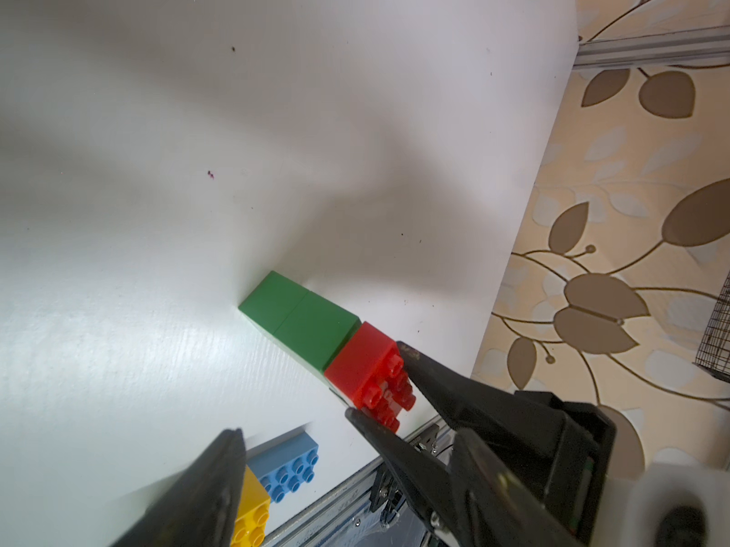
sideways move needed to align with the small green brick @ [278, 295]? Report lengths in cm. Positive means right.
-4.3
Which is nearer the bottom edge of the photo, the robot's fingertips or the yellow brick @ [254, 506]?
the yellow brick @ [254, 506]
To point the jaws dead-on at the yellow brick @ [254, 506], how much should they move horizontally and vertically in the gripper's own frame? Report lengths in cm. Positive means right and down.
-6.0, 12.4
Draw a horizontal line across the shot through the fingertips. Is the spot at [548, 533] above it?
no
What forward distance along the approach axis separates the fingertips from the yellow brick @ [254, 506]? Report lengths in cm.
4.8
